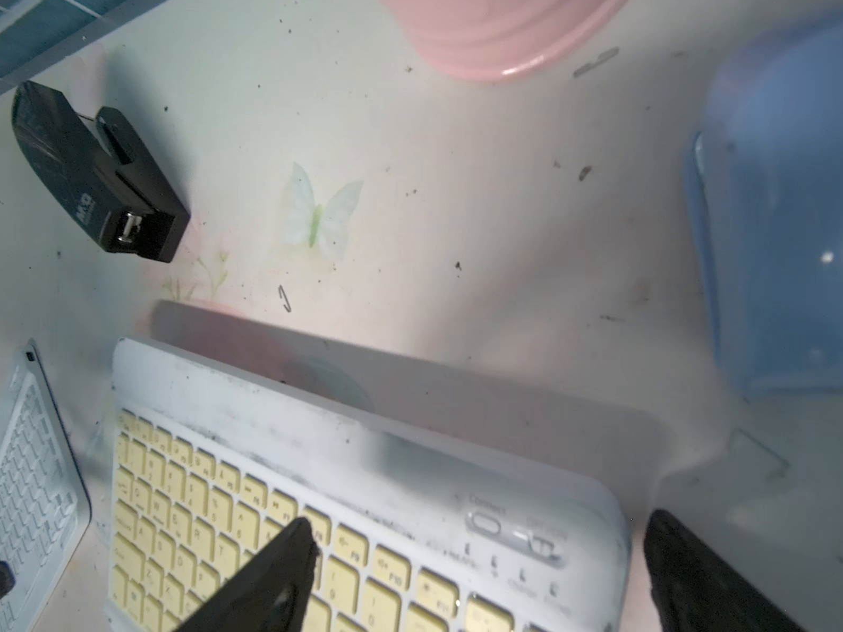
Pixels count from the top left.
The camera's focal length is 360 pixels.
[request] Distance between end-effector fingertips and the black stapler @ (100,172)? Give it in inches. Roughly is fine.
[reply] 9
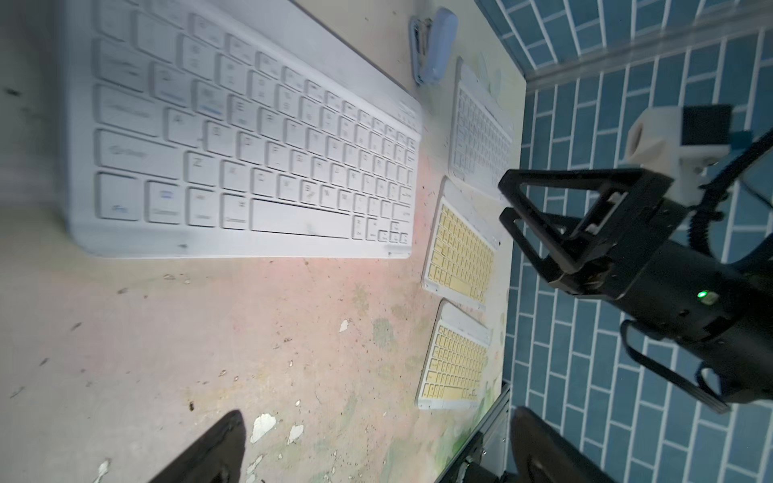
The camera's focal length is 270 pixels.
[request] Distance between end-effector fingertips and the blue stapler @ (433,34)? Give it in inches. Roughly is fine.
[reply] 13
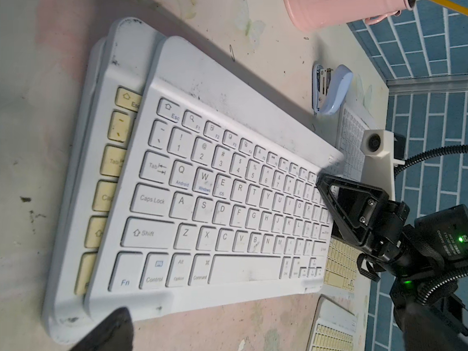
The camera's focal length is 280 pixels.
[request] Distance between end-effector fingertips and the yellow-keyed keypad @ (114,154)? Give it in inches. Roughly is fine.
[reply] 4
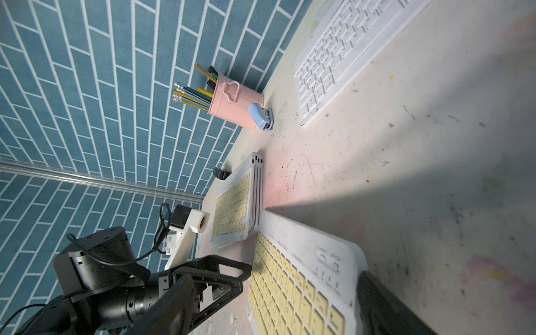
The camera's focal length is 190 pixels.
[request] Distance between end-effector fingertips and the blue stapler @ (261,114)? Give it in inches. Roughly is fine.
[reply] 13
